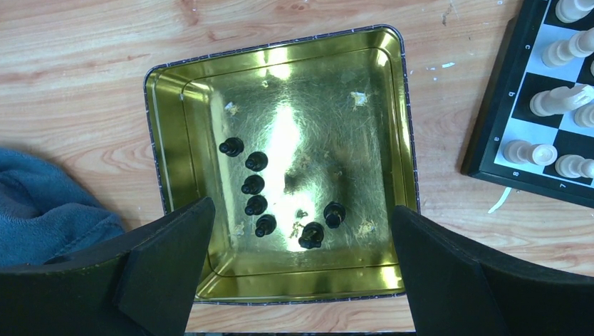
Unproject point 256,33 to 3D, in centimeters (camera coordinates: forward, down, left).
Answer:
(24.6, -10.7, 3.2)

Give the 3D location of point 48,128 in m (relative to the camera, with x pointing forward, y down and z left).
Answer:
(0.283, -0.036, 0.229)

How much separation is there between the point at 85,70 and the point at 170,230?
0.806 feet

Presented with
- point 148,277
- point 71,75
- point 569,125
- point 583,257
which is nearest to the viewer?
point 148,277

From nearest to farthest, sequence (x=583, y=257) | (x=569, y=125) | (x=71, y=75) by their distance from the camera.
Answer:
1. (x=569, y=125)
2. (x=583, y=257)
3. (x=71, y=75)

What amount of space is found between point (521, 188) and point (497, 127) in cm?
4.6

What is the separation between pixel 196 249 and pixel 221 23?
0.195 m

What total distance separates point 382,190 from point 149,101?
179 mm

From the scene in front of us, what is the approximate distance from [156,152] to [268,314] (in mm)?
166

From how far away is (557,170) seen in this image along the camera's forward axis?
20.4 centimetres

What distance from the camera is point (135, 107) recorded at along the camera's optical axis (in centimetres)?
26.8

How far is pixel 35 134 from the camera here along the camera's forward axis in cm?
28.6

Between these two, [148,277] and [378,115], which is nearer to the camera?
[148,277]

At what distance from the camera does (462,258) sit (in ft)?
0.268

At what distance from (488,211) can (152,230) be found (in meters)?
0.234

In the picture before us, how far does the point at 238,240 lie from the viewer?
0.854 feet

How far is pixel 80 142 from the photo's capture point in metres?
0.280

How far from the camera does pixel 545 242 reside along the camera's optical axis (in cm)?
22.6

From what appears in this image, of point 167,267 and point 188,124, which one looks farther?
point 188,124

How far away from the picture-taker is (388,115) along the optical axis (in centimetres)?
23.1

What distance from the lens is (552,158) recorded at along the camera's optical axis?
17.8cm

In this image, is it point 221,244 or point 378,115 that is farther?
point 221,244

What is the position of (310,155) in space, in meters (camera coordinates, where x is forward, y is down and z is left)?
(0.244, -0.010, -0.011)
